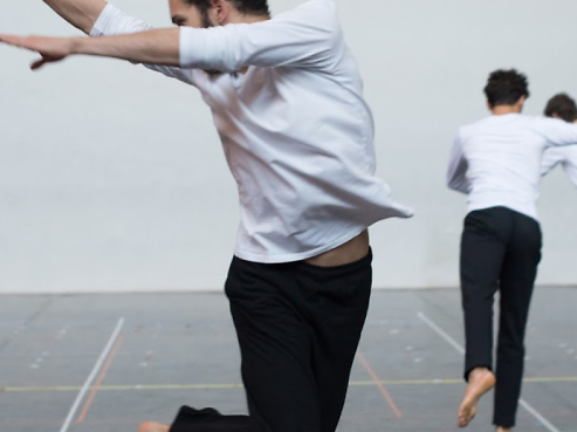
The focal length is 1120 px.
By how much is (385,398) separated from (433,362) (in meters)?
1.11

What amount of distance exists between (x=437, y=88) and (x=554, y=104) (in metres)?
4.76

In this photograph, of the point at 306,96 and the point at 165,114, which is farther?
the point at 165,114

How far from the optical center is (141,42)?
231 centimetres

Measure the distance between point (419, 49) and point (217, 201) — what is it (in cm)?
244

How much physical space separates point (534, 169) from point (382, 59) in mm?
6210

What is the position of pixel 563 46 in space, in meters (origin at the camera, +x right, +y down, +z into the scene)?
(2.67, -1.65, 10.83)

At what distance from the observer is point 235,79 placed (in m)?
2.56

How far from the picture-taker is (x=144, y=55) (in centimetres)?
231

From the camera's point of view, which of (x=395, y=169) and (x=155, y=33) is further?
(x=395, y=169)

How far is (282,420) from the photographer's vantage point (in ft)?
8.43

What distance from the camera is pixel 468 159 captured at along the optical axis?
478 cm

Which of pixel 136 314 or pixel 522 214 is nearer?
pixel 522 214

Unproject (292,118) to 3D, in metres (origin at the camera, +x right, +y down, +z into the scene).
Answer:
(0.01, -0.22, 2.51)

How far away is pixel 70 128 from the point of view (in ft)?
35.3

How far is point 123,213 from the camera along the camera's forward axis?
427 inches

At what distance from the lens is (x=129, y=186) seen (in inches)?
427

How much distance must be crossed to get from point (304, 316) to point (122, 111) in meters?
8.34

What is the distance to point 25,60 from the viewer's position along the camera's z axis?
1073 centimetres

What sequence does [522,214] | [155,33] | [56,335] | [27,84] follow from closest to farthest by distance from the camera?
1. [155,33]
2. [522,214]
3. [56,335]
4. [27,84]

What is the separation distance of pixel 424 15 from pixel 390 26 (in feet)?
1.14

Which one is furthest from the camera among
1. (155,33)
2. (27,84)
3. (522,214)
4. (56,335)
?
(27,84)

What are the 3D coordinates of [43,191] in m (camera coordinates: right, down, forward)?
(-2.34, -0.23, 10.80)
